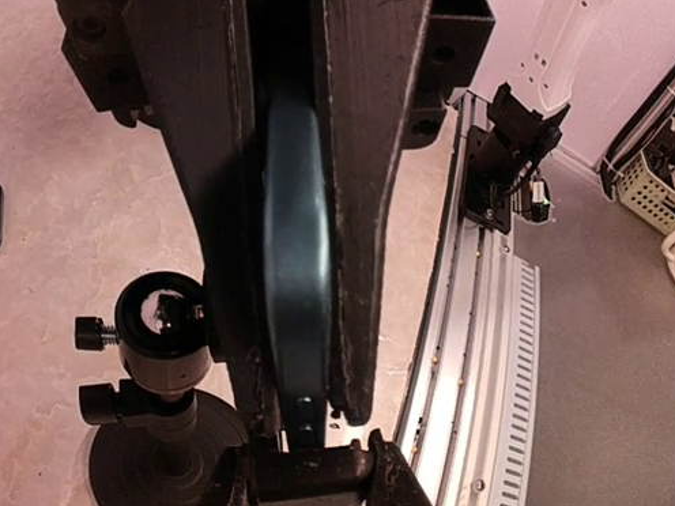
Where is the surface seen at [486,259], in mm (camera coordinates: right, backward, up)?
(164, -514, -8)

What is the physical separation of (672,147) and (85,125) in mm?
954

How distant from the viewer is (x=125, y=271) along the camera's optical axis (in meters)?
0.352

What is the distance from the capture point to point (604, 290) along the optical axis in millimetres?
569

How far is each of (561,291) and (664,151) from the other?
0.492 metres

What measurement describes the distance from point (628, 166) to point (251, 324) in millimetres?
849

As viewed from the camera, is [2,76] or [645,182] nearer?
[2,76]

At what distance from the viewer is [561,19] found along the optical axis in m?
0.388

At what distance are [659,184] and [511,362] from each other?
1.607 feet

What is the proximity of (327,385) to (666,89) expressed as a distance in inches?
32.31

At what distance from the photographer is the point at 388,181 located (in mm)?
72

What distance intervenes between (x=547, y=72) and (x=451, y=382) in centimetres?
31.9

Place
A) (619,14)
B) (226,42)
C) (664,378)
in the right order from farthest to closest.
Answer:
(619,14) > (664,378) > (226,42)

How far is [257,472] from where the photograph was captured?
79mm

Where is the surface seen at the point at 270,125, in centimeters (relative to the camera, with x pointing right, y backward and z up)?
(-1.0, -6.8, 1.9)

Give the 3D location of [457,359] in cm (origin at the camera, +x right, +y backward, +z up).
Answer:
(10.9, -42.1, -9.7)

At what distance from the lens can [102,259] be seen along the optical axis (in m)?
0.350

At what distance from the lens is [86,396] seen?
0.160 metres

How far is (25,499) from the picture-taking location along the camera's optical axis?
0.229 meters

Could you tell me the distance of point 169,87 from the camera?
0.069 meters

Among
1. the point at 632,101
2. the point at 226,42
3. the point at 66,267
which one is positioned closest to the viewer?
the point at 226,42

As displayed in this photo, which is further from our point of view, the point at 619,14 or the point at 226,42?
the point at 619,14

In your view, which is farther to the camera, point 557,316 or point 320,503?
point 557,316
